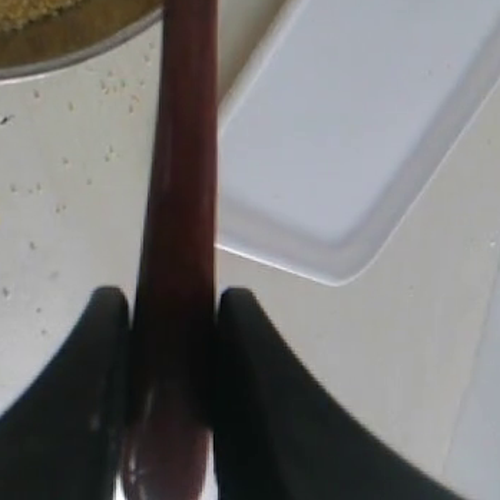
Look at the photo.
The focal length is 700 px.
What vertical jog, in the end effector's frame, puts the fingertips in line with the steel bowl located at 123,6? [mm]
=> 48 mm up
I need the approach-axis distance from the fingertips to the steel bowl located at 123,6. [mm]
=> 54 mm
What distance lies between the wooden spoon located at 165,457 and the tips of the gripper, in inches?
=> 0.8 in
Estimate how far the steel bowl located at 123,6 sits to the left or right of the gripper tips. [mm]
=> 10 mm to the left
